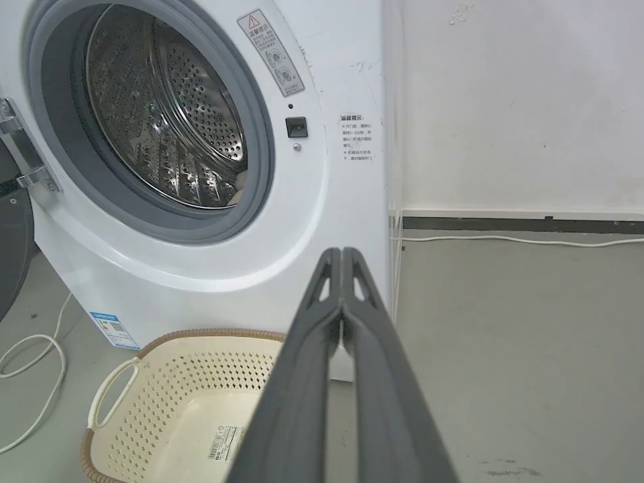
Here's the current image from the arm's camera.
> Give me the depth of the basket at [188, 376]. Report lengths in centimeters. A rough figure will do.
61 cm
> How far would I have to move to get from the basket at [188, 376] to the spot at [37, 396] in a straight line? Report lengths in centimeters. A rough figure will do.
37 cm
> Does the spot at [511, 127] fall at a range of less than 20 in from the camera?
no
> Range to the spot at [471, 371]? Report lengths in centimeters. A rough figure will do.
60 cm
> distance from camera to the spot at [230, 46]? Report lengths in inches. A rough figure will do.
13 in
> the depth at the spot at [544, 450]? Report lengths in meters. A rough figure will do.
0.48 m
